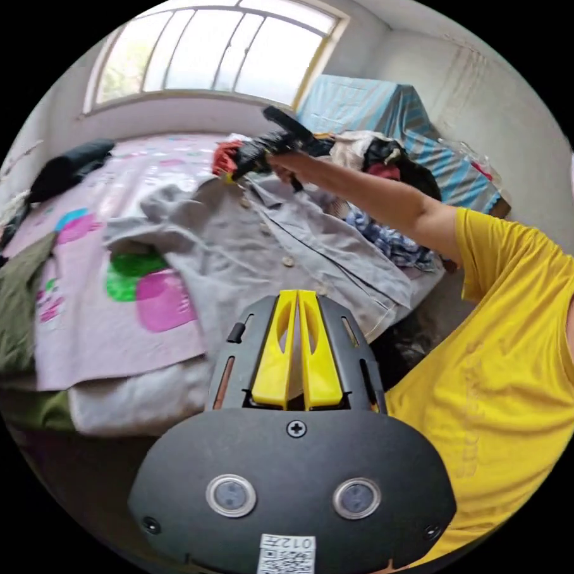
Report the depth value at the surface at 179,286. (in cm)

~28.5 cm

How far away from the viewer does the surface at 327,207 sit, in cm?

~66.7 cm

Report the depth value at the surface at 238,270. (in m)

~0.346 m

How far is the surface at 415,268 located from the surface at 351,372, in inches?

~31.5 in

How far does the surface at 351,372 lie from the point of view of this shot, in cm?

~6.8 cm

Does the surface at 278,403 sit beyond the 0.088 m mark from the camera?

No

